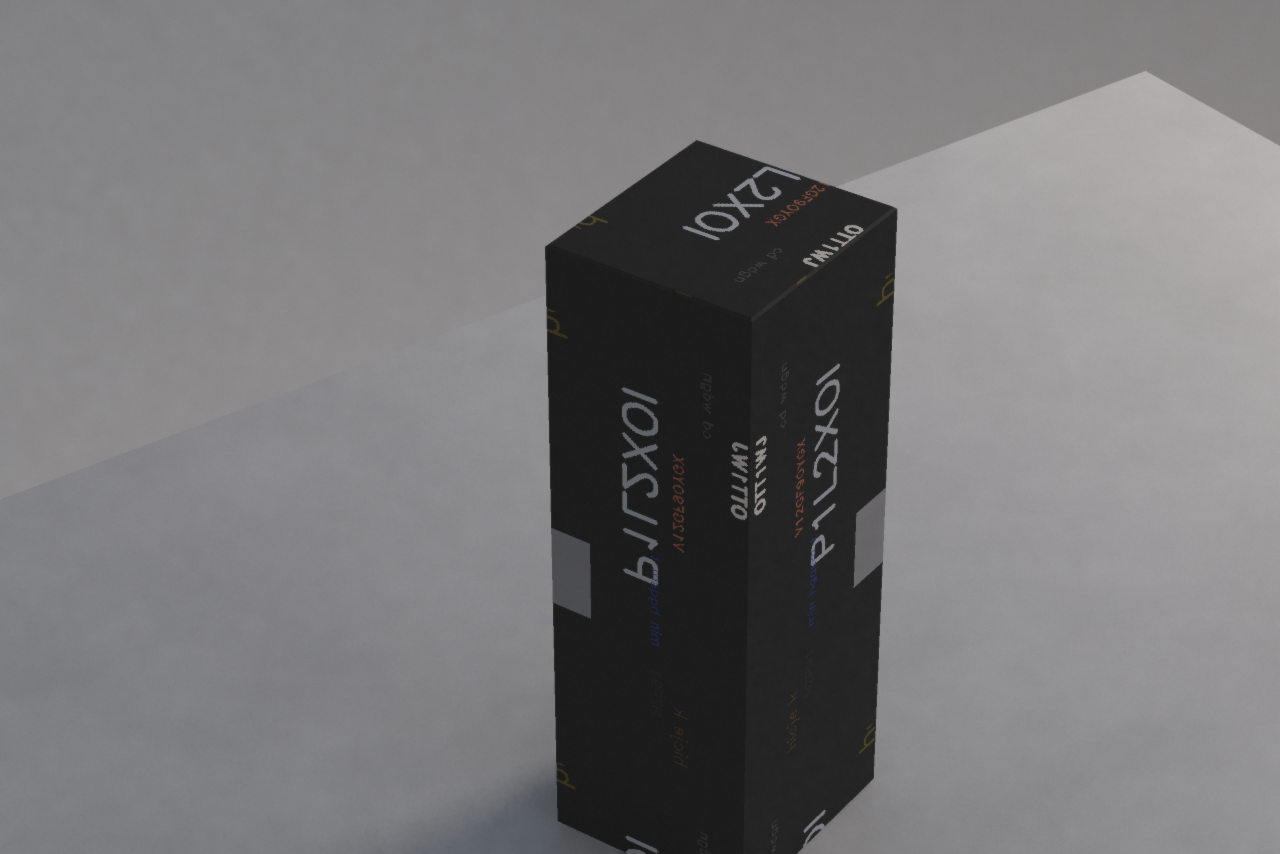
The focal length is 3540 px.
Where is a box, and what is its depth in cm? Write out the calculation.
Pixel: (718, 504)
Edge pixels: (550, 492), (884, 506)
Size in pixels = √((884 - 550)² + (506 - 492)²) = 334 px
True size ≈ 10.1 cm
Depth = focal length · true size / size in pixels = 3540 · 10.1 / 334 = 107.0 cm
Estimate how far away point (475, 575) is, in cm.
119.4
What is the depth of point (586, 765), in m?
1.065
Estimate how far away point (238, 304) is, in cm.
268.0
